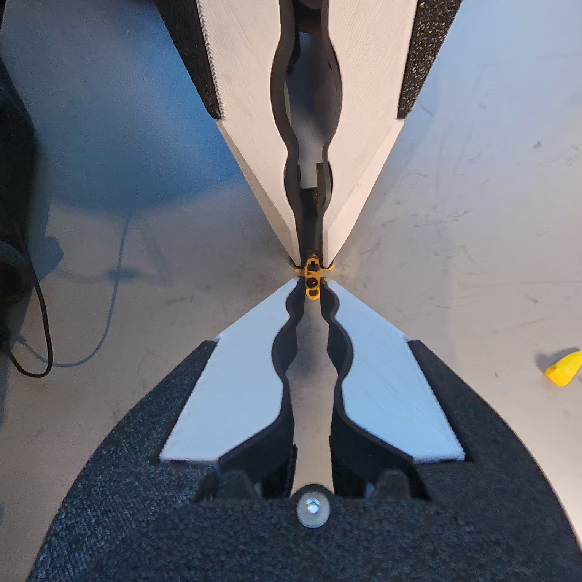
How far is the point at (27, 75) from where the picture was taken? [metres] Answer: Roughly 0.204 metres from the viewpoint.
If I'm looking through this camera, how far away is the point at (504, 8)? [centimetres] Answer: That's 17.5 centimetres.
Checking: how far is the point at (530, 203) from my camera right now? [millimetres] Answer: I'd say 160 millimetres.
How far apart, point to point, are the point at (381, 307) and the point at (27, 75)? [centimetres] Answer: Roughly 24.7 centimetres in a straight line.
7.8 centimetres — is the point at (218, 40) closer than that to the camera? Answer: No
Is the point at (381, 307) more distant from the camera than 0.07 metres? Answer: Yes
